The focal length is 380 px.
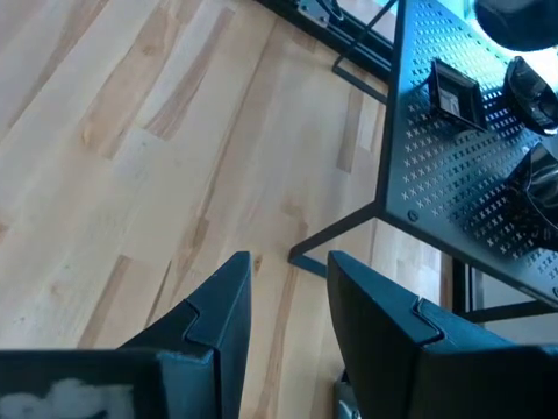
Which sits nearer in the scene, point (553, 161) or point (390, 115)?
point (390, 115)

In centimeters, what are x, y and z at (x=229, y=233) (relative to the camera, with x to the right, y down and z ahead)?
(-5.1, 2.4, 38.6)

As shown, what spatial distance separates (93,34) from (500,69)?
0.473 m

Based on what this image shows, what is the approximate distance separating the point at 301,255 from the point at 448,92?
0.717ft

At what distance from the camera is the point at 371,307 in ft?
0.250

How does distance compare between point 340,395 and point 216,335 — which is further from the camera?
point 340,395

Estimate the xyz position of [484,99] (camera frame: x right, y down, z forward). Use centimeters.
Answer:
(22.3, -12.0, 41.8)

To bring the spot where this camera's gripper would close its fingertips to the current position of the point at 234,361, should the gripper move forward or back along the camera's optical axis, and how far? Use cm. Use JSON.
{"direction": "back", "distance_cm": 3.6}

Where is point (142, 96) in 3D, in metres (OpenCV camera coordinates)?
(-0.146, -0.121, 0.394)

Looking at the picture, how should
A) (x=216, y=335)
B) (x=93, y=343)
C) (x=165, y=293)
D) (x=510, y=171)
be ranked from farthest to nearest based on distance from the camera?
(x=510, y=171)
(x=165, y=293)
(x=93, y=343)
(x=216, y=335)

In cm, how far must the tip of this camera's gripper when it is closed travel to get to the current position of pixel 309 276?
30.9

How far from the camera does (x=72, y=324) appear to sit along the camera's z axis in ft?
0.958

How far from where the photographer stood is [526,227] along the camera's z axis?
361 millimetres

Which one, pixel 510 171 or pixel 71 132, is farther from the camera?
pixel 510 171

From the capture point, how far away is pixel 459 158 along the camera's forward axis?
0.354 metres

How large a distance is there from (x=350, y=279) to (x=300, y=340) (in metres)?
0.315

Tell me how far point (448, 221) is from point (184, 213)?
0.238 meters

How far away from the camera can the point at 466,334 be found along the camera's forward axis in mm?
63

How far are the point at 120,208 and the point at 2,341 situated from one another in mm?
136

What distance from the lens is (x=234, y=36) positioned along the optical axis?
48.9cm

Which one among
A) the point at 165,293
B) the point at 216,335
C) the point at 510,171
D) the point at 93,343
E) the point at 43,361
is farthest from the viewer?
the point at 510,171

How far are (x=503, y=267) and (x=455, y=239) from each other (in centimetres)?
5.7

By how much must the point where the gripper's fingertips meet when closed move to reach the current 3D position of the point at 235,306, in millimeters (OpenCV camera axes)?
(-14, 1, -37)

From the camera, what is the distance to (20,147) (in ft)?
1.045

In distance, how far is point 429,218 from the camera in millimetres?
303

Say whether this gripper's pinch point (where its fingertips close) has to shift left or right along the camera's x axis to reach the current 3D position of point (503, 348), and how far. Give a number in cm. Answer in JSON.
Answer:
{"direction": "right", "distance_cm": 1.9}

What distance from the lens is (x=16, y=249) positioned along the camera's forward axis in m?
0.291
